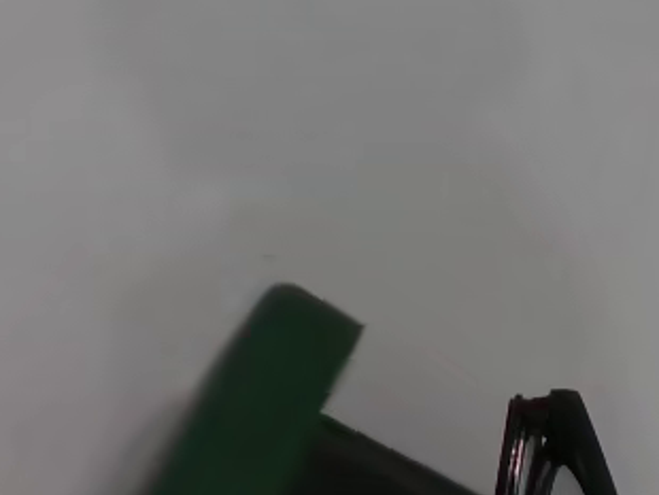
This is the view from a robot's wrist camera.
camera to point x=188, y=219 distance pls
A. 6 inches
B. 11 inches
B. 11 inches
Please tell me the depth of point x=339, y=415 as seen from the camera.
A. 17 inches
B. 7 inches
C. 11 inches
C. 11 inches
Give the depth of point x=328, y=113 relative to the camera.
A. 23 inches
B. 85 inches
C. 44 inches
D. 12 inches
D. 12 inches
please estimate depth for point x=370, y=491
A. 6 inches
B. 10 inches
B. 10 inches
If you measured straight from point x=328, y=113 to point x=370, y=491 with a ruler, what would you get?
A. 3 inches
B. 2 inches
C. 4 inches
C. 4 inches
